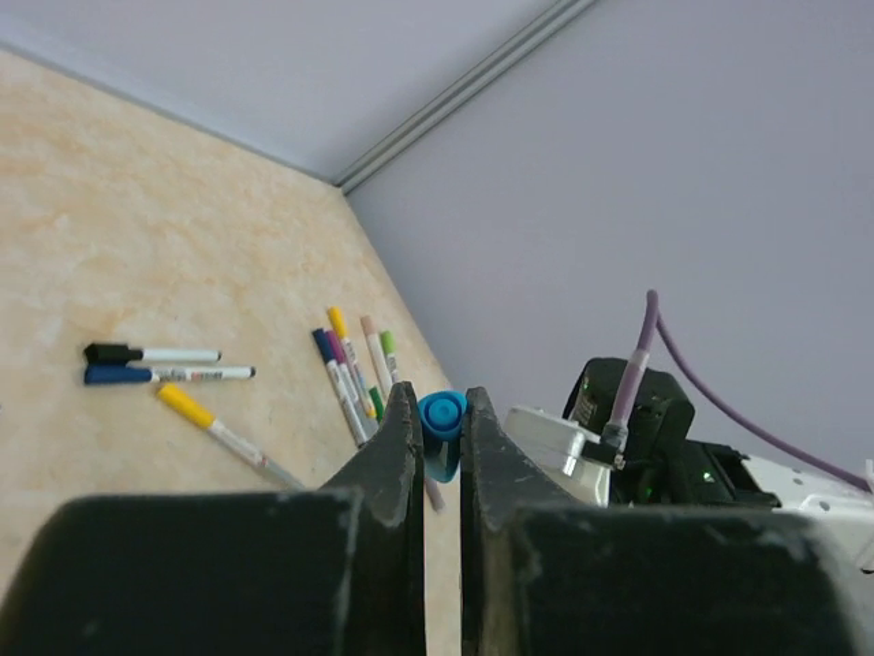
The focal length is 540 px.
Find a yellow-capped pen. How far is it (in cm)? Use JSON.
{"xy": [335, 315], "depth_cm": 61.9}
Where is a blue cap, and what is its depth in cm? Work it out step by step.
Position in the image: (99, 375)
Opposite edges: (85, 375), (150, 375)
Span in the image = 150 - 85 = 65 px
True span ≈ 3.9 cm
Depth = focal length · true span / span in the image = 540 · 3.9 / 65 = 32.4 cm
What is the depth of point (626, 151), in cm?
79.1
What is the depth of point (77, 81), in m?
0.47
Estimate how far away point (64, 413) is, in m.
0.30
